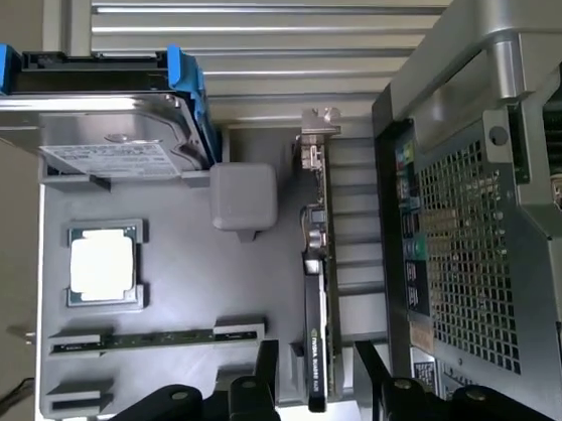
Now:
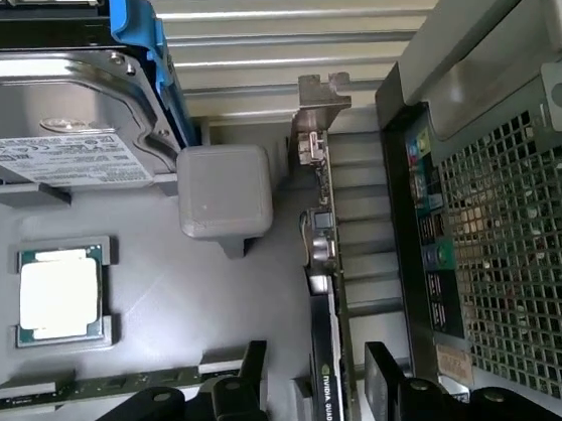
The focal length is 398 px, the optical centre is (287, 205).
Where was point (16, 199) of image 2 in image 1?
[67, 186]
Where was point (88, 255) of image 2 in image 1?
[125, 234]
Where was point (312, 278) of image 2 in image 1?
[307, 262]
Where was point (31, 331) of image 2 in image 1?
[79, 294]
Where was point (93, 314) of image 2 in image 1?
[128, 283]
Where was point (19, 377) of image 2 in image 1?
[69, 329]
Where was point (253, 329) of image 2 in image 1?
[257, 302]
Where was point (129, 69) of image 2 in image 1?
[176, 105]
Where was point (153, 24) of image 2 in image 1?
[196, 74]
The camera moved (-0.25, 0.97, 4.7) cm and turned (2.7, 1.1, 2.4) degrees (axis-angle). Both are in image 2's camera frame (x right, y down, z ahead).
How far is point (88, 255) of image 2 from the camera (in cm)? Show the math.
Match in image 1: (125, 234)
Lens distortion: small
Without the rotation = (125, 234) rotated by (-2.7, -1.1, -2.4) degrees = (117, 260)
Parallax in x = 117 - 88 = 29 px
Pixels from centre = 117 - 287 = -170 px
Depth = (focal length * move right - pixels from centre * move ahead) / parallax = (398 * (-0.25) - (-170) * 4.7) / 29 = (-99.5 - (-799)) / 29 = 699.5 / 29 = 24.1 cm
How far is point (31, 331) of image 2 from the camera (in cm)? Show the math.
Match in image 1: (79, 294)
Lens distortion: small
Without the rotation = (79, 294) rotated by (-2.7, -1.1, -2.4) degrees = (71, 324)
Parallax in x = 71 - 31 = 40 px
Pixels from centre = 71 - 287 = -216 px
Depth = (focal length * move right - pixels from centre * move ahead) / parallax = (398 * (-0.25) - (-216) * 4.7) / 40 = (-99.5 - (-1015.2)) / 40 = 915.7 / 40 = 22.9 cm
